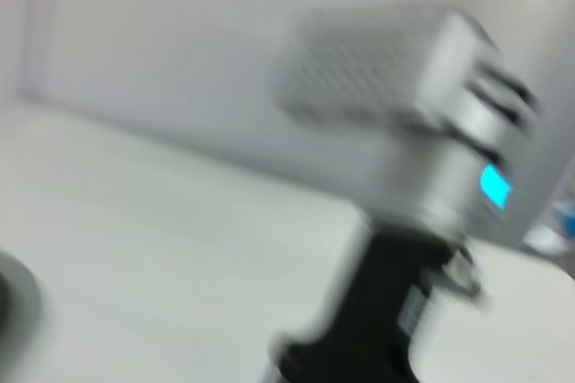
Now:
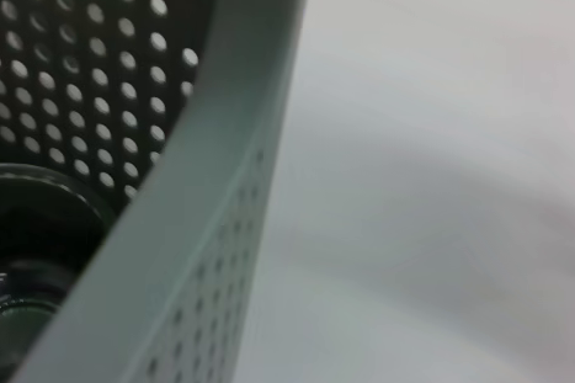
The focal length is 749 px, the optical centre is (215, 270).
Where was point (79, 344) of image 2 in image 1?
out of view
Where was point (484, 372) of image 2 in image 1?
out of view
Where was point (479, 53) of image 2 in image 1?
[202, 374]
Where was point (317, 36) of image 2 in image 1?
[89, 365]
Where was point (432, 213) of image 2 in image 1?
out of view
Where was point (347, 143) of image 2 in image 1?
out of view
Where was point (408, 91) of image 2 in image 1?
out of view
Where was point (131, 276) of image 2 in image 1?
out of view
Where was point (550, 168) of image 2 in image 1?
out of view
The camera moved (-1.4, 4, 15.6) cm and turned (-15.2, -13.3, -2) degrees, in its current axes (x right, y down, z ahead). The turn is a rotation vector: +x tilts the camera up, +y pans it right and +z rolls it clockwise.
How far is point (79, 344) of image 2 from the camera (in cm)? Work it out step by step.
In image 1: out of view, so can't triangulate
Estimated depth: about 7.4 cm
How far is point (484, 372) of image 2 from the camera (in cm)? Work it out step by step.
In image 1: out of view, so can't triangulate
Estimated depth: about 25.9 cm
